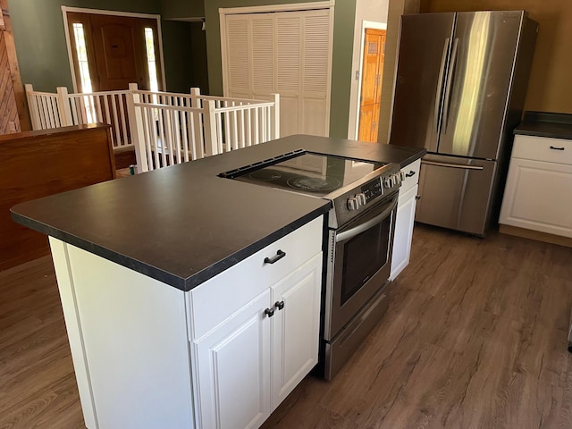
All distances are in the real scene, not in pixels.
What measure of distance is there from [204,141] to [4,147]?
6.11ft

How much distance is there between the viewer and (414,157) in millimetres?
2414

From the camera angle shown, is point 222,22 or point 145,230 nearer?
point 145,230

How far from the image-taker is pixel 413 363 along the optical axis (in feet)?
6.88

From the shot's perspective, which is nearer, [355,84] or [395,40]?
[395,40]

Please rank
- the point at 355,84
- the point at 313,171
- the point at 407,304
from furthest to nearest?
1. the point at 355,84
2. the point at 407,304
3. the point at 313,171

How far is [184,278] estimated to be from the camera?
103cm

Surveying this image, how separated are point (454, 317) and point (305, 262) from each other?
4.41ft

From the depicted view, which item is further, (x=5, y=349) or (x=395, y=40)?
(x=395, y=40)

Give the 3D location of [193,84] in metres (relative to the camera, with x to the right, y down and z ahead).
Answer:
(-1.76, -2.48, 8.02)

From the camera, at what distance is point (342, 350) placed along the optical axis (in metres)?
2.00

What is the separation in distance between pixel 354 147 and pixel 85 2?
5.54 m

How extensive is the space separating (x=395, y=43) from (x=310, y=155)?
179 centimetres

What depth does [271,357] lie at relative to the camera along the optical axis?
4.98ft

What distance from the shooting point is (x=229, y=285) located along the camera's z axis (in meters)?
1.22

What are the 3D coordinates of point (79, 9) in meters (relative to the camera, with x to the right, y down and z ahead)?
(-2.96, -2.95, 6.06)

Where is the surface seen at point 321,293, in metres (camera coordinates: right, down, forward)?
(0.15, 0.33, 1.78)

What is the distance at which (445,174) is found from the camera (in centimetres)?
354

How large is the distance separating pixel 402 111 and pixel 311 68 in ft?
8.08

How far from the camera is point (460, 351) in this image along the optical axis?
2.19m

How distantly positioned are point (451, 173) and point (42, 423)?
3.20m

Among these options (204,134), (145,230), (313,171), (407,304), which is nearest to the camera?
(145,230)

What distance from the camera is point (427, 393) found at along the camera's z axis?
74.9 inches
